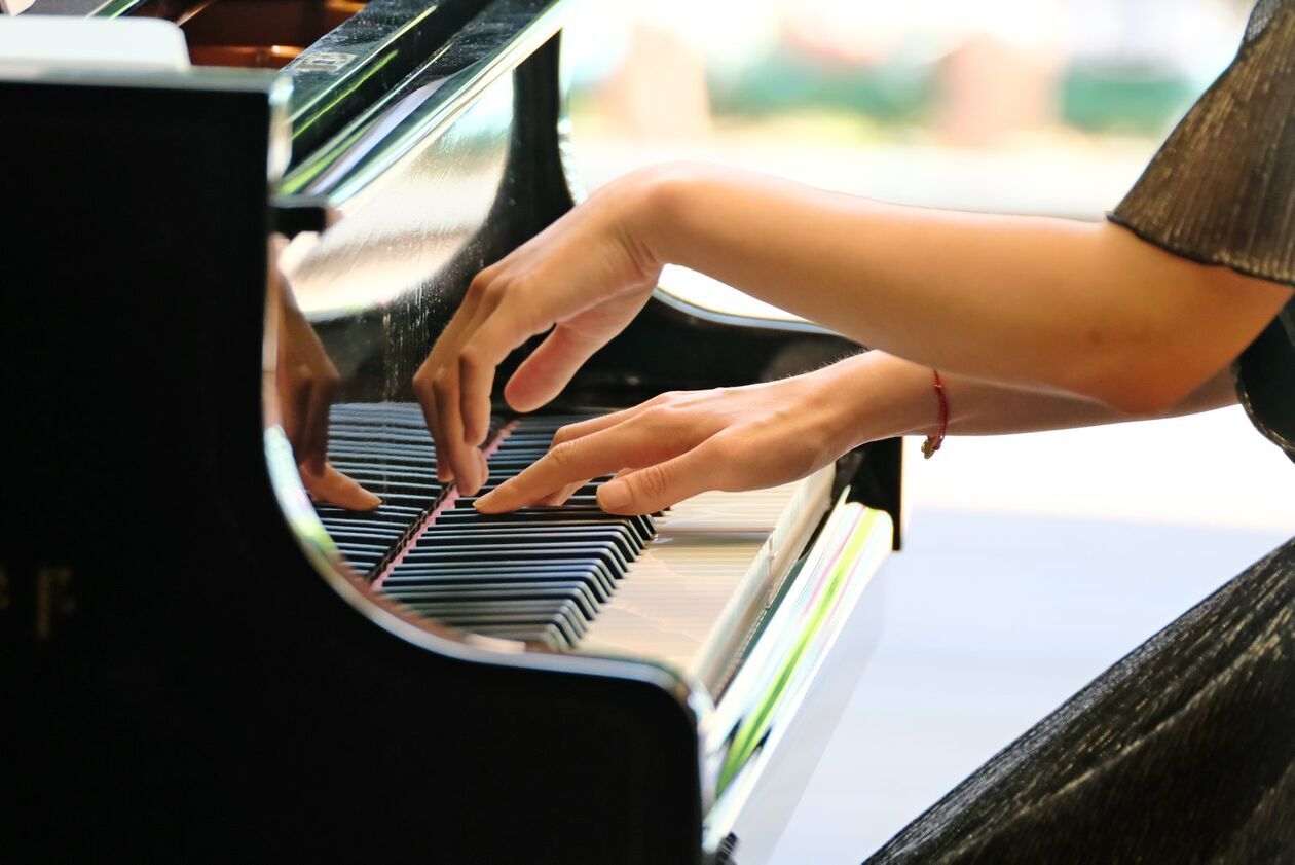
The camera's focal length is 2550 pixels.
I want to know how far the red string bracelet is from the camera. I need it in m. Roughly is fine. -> 1.3
